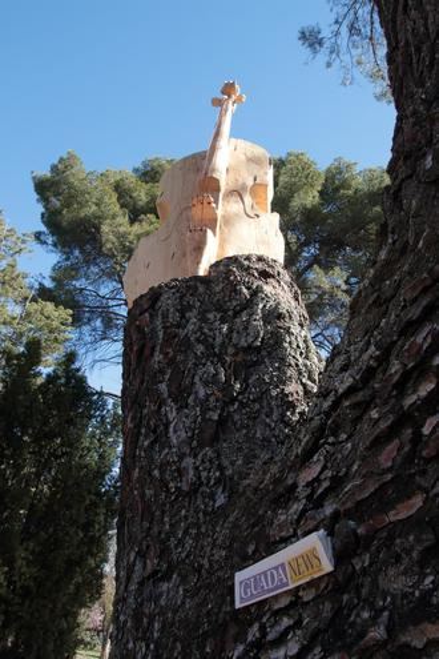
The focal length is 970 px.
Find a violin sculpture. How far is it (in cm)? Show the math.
Position in the image: (209, 209)
Opposite edges: (129, 305), (244, 97)
Size in the image = sqrt((244 - 129)**2 + (305 - 97)**2) = 238 px
True size ~ 82.0 cm
Distance = focal length * true size / size in the image = 970 * 82.0 / 238 = 334.2 cm
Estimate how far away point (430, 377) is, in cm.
241.5
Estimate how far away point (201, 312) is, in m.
2.985
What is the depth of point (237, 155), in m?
3.456
